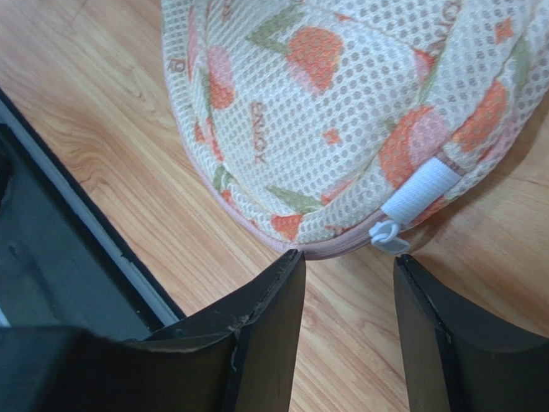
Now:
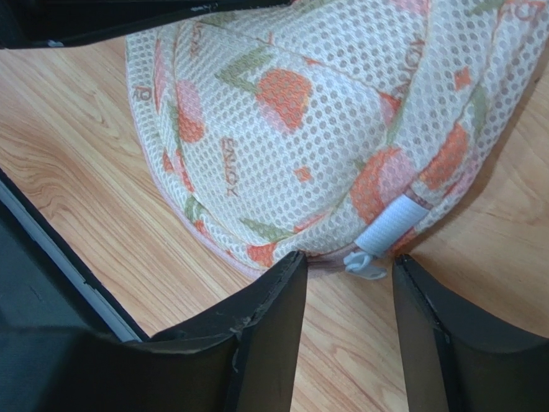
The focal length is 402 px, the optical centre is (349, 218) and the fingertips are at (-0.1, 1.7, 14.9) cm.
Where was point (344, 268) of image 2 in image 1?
[370, 241]
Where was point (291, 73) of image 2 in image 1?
[322, 31]
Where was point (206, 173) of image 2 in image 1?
[235, 141]
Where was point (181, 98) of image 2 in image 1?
[212, 64]
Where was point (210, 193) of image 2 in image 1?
[239, 161]
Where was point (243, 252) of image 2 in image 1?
[267, 222]
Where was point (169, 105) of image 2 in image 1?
[201, 73]
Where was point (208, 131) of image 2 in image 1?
[238, 96]
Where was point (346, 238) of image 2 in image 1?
[372, 205]
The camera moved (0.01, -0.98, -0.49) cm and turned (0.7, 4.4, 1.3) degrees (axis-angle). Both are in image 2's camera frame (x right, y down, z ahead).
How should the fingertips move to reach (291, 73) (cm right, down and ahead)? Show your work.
Match in image 1: (322, 31)
Lens distortion: small
Without the rotation = (322, 31) rotated by (-0.7, -4.4, -1.3) degrees = (287, 36)
Disparity in y = 36 - 73 = -37 px
Pixels from centre = 36 - 218 = -182 px
Depth = (focal length × move down - pixels from centre × move ahead) / disparity = (402 × (-0.98) - (-182) × (-0.49)) / (-37) = (-393.96 - 89.18) / (-37) = -483.14 / (-37) = 13.1 cm
Right of the camera = (x - centre x) × depth / focal length = (291 - 349) × 13.1 / 402 = -1.9 cm
Down from the camera = (y - centre y) × depth / focal length = (73 - 218) × 13.1 / 402 = -4.7 cm
From the fingertips = (right, down, depth) - fingertips = (-1.9, -4.7, 13.1) - (-0.1, 1.7, 14.9) = (-1.8, -6.4, -1.8) cm
Between the fingers? no
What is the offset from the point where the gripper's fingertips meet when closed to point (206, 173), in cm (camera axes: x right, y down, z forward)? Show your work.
Match in image 1: (235, 141)
Lens distortion: small
Without the rotation = (235, 141) rotated by (-0.7, -4.4, -1.3) degrees = (199, 147)
Disparity in y = 147 - 173 = -26 px
Pixels from centre = 147 - 218 = -71 px
Depth = (focal length × move down - pixels from centre × move ahead) / disparity = (402 × (-0.98) - (-71) × (-0.49)) / (-26) = (-393.96 - 34.79) / (-26) = -428.75 / (-26) = 16.5 cm
Right of the camera = (x - centre x) × depth / focal length = (206 - 349) × 16.5 / 402 = -5.9 cm
Down from the camera = (y - centre y) × depth / focal length = (173 - 218) × 16.5 / 402 = -1.8 cm
From the fingertips = (right, down, depth) - fingertips = (-5.9, -1.8, 16.5) - (-0.1, 1.7, 14.9) = (-5.8, -3.5, 1.6) cm
Between the fingers? no
